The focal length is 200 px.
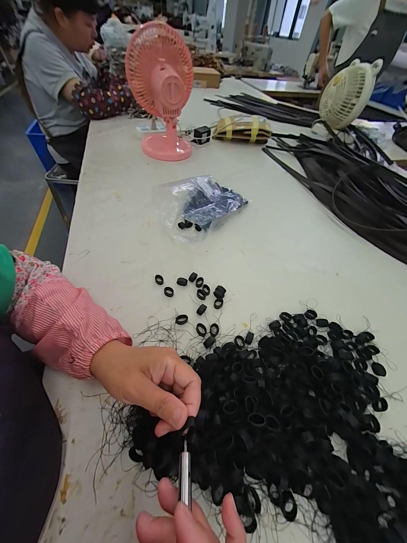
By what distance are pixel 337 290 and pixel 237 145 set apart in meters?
0.80

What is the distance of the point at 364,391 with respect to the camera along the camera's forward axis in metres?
0.29

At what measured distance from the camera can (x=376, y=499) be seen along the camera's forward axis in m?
0.23

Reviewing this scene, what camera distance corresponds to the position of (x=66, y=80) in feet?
2.71

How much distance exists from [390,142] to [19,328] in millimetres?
1652

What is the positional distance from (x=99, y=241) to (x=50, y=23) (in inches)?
48.50

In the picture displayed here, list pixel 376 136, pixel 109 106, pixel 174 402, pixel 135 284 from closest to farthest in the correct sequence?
pixel 174 402
pixel 135 284
pixel 109 106
pixel 376 136

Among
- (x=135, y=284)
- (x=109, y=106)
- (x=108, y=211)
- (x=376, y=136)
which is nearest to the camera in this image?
(x=135, y=284)

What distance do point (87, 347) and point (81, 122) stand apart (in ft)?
3.83

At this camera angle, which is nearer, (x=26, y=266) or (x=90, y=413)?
(x=90, y=413)

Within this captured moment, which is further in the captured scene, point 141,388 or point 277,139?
point 277,139

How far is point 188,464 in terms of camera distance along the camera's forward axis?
0.16 m

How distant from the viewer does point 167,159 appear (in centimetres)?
75.3

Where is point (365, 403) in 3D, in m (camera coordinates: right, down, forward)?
(0.235, 0.192, 0.286)

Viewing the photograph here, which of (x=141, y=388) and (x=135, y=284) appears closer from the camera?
(x=141, y=388)

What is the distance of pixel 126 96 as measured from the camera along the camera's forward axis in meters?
0.97

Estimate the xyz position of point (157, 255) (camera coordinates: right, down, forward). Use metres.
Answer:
(-0.101, -0.036, 0.431)

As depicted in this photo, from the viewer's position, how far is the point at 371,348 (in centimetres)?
34.0

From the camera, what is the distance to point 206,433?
0.22 meters

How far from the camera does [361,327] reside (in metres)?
0.36

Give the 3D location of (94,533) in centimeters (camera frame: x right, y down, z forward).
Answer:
(-10.8, 26.1, 19.6)

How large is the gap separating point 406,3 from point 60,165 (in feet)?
7.21

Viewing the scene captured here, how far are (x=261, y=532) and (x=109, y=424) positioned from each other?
0.20 m
